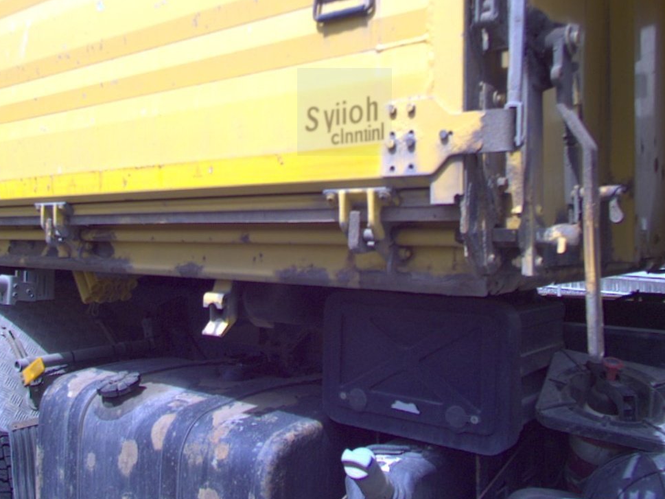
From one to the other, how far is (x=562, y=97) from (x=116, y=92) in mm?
1159

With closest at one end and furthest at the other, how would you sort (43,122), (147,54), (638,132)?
(638,132), (147,54), (43,122)

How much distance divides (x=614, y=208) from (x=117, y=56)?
1323 mm

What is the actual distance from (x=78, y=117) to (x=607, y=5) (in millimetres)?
1351

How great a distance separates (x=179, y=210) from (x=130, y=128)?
1.57 ft

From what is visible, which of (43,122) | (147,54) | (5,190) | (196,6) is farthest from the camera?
(5,190)

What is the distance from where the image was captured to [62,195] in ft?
6.19

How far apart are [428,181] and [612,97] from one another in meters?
0.35

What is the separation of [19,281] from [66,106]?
105 centimetres

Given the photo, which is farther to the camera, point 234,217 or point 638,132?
point 234,217

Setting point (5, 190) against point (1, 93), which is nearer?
point (1, 93)

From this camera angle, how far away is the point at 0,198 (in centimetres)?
230

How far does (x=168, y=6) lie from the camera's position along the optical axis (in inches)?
58.7

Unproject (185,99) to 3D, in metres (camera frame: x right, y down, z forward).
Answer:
(-0.41, -0.40, 1.85)

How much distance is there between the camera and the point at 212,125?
148 cm

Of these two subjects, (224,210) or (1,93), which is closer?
(224,210)

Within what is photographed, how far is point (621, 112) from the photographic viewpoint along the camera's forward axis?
4.18 ft

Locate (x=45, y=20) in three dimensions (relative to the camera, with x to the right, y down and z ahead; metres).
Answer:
(-0.65, -0.50, 1.47)

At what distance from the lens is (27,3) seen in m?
1.49

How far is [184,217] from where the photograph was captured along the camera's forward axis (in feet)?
4.93

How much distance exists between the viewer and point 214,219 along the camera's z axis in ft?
4.92

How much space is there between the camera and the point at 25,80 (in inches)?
60.3

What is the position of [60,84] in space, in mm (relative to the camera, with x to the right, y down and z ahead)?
(-787, -466, 1899)
